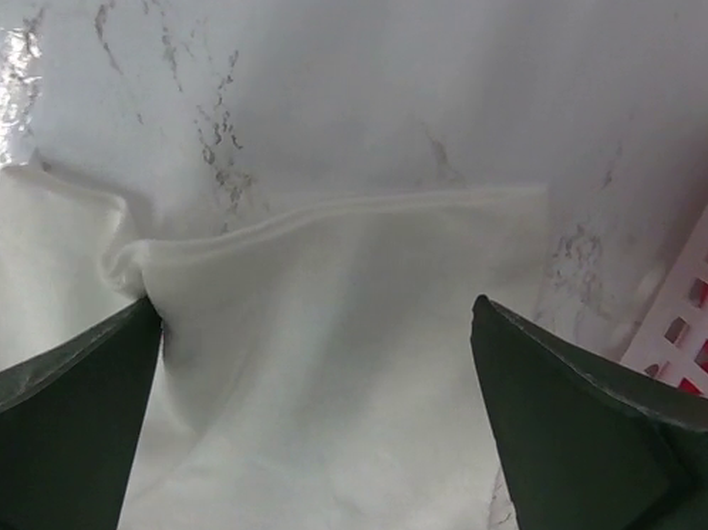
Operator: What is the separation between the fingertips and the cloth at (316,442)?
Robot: Roughly 51 millimetres.
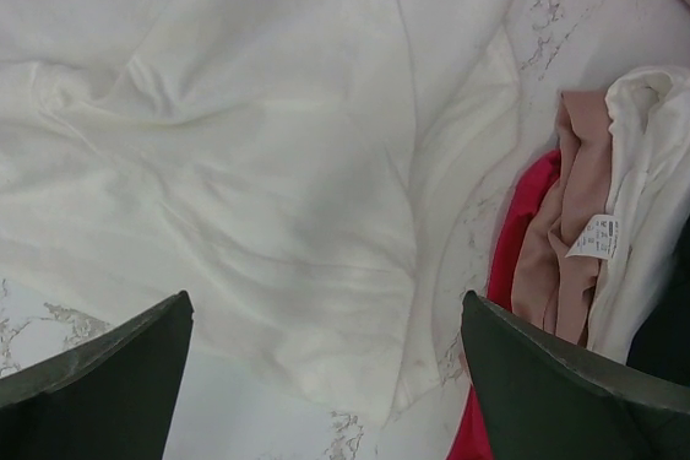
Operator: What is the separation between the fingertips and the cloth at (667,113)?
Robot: Roughly 206 millimetres.
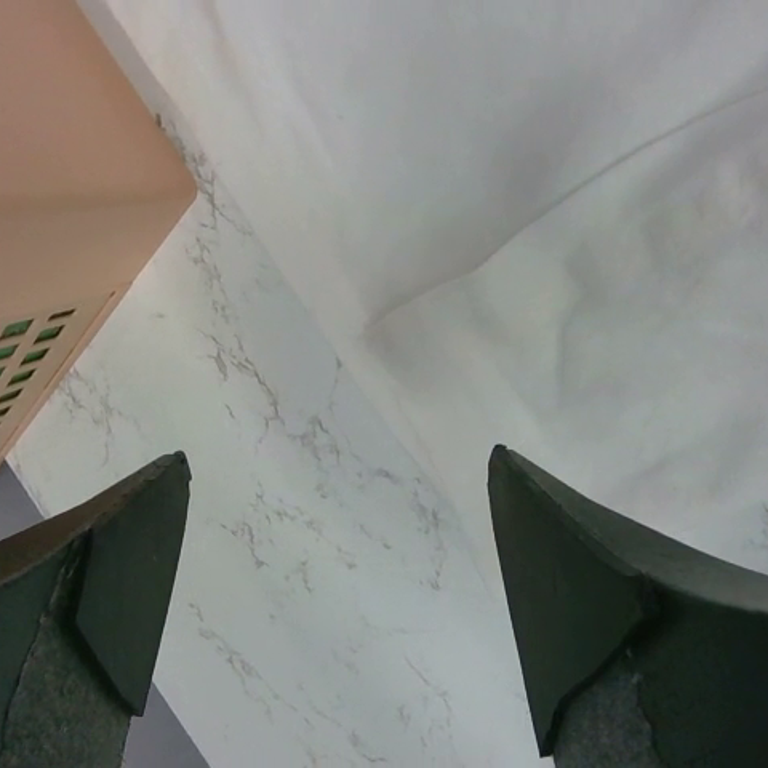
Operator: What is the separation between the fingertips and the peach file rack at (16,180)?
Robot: Roughly 139 millimetres.
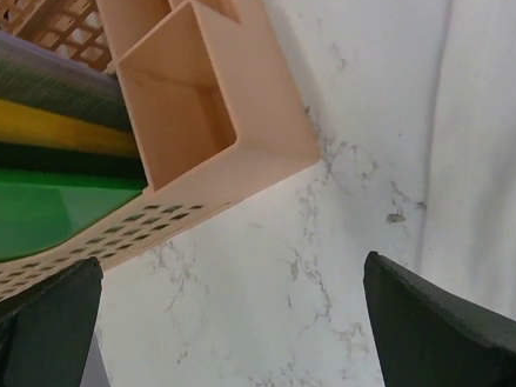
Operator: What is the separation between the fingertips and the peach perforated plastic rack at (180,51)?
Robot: Roughly 168 millimetres.
